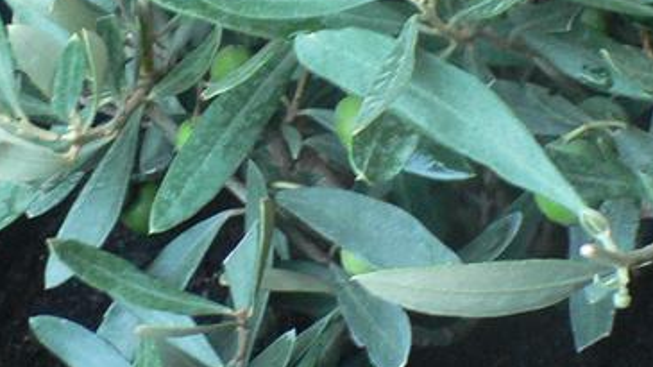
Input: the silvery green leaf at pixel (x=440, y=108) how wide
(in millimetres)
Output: Looks like 14 millimetres.
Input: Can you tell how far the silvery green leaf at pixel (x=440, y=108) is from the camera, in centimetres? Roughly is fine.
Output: Roughly 53 centimetres from the viewpoint.
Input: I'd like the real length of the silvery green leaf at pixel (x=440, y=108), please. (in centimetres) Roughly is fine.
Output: It comes to about 6 centimetres.
